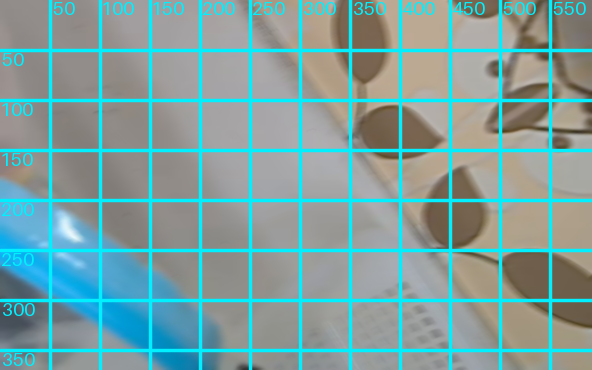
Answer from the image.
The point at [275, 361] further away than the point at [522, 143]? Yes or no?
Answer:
no
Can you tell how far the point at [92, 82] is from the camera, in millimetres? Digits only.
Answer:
472
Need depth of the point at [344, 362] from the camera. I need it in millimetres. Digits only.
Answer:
508
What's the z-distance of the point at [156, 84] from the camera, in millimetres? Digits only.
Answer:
516
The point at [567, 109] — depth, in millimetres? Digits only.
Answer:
535
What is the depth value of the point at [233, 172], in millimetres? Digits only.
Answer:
529
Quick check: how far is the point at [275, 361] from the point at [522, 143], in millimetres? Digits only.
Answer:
327
